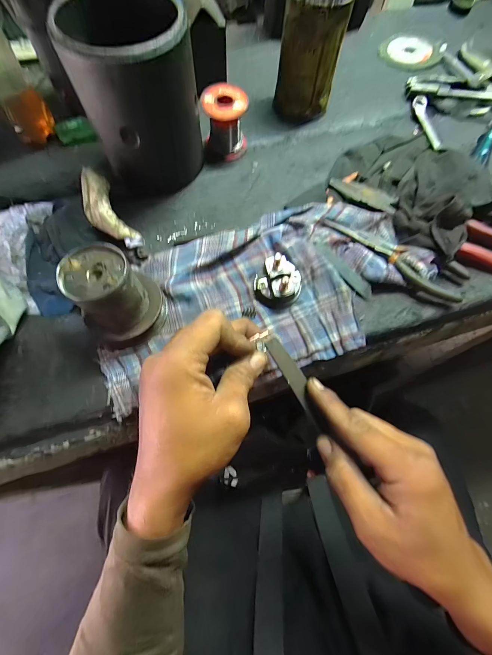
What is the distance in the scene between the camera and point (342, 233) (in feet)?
0.987

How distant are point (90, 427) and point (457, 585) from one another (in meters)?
0.291

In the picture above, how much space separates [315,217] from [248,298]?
4.86 inches

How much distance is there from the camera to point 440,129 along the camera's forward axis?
39.8 cm

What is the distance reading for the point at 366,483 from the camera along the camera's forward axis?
7.75 inches

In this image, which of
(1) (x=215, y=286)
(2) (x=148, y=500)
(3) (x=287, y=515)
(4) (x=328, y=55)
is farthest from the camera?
(3) (x=287, y=515)

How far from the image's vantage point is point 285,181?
13.58 inches

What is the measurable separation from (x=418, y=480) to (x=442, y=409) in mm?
1366

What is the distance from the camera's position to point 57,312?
0.914 ft

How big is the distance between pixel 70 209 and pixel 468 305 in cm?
41.6

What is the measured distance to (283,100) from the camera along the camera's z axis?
14.40 inches

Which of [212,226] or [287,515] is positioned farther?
[287,515]

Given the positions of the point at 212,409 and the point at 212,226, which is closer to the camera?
the point at 212,409

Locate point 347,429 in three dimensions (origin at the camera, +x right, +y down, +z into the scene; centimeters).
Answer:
(7.4, 7.4, 20.2)

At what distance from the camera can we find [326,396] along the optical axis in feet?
0.718

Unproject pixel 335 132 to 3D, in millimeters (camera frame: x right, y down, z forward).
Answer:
(125, -271, 385)

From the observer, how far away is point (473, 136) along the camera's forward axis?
1.256 feet

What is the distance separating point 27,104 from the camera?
0.320 metres

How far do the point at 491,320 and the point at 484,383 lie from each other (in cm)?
116.2

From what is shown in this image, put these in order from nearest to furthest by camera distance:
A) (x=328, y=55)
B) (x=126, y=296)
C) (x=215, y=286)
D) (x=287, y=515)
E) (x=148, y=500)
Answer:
(x=148, y=500), (x=126, y=296), (x=215, y=286), (x=328, y=55), (x=287, y=515)

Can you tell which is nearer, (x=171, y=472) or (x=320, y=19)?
(x=171, y=472)

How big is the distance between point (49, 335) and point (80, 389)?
0.220 feet

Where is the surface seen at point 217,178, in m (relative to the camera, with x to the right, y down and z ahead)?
(-0.035, -0.184, 0.341)
